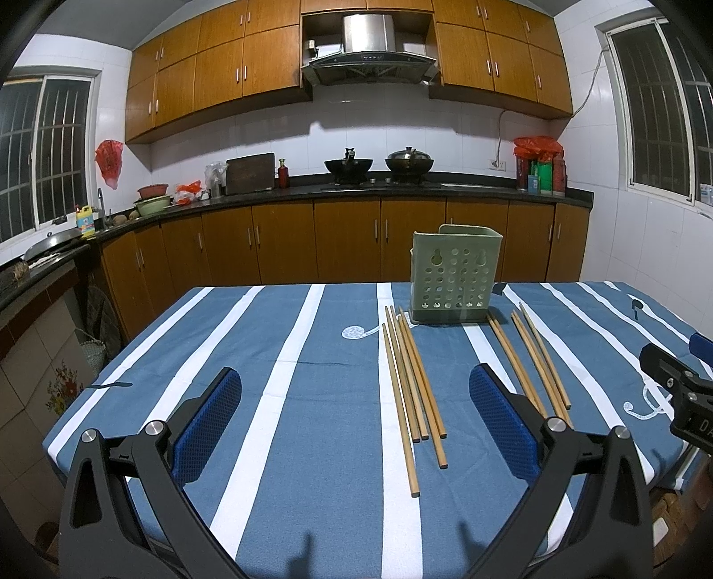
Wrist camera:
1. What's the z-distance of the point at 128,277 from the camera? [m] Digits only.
1.24
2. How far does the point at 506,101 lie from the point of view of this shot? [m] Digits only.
1.43
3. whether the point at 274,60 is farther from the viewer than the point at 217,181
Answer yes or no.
no
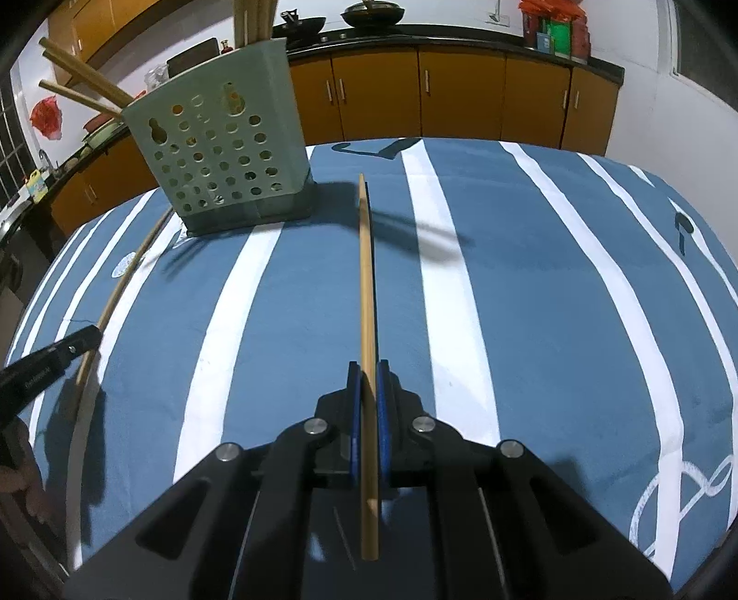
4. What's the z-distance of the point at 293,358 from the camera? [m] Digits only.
0.14
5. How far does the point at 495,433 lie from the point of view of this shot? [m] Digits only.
0.11
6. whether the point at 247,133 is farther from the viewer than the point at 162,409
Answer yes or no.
yes
